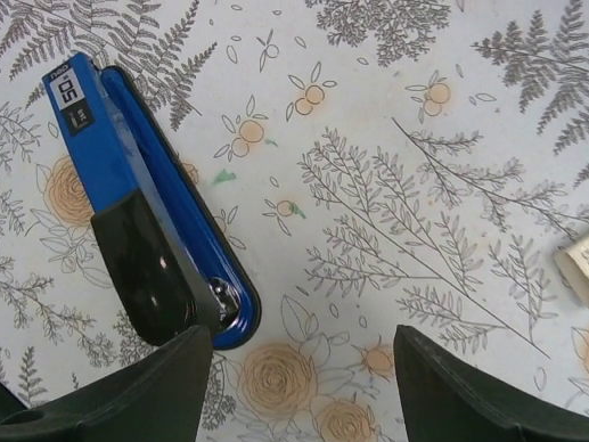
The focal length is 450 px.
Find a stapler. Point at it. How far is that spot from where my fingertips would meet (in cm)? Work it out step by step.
Where the fingertips would meet: at (301, 336), depth ≈ 14.9 cm
Stapler: at (180, 278), depth ≈ 16.9 cm
Forward = object depth - fingertip depth = 16.9 - 14.9 = 2.0 cm
Right of the fingertips ≈ -4.6 cm
Down from the fingertips ≈ -1.9 cm
Straight-line distance = √(forward² + right² + down²) = √(2.0² + (-4.6)² + (-1.9)²) = 5.4 cm
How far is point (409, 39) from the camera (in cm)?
21.7
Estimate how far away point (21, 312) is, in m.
0.246
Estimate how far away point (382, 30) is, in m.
0.218
